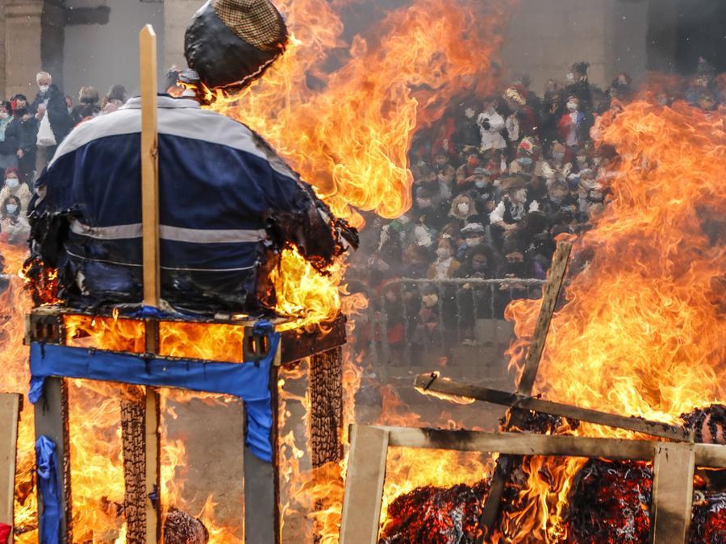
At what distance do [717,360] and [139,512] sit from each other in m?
4.83

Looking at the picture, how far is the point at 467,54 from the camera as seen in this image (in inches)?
356

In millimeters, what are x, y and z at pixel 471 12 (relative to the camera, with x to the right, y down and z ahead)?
(1646, -3939, 12720)

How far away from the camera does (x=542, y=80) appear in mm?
15578

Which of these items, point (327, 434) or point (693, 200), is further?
point (693, 200)

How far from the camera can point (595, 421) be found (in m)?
4.09

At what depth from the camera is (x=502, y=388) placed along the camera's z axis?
9.11m

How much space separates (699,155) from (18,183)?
1001cm

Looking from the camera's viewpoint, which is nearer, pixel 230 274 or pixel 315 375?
pixel 230 274

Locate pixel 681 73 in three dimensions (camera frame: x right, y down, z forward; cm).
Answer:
(593, -370, 1557)

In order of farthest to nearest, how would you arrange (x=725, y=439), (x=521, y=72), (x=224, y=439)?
(x=521, y=72) → (x=224, y=439) → (x=725, y=439)

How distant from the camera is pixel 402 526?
476 centimetres

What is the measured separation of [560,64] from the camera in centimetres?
1551

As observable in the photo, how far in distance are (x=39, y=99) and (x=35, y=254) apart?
10.4m

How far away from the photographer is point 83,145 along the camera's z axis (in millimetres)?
4141

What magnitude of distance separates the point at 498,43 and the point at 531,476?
11.9 m

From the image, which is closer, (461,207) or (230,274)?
(230,274)

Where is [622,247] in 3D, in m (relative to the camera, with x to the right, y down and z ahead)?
(2.71, -0.25, 8.74)

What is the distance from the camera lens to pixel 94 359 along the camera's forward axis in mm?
4207

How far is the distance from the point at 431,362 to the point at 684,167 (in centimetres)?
394

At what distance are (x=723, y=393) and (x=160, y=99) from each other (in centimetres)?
482

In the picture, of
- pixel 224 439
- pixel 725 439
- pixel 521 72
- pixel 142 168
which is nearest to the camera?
pixel 142 168

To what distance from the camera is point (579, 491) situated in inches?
174
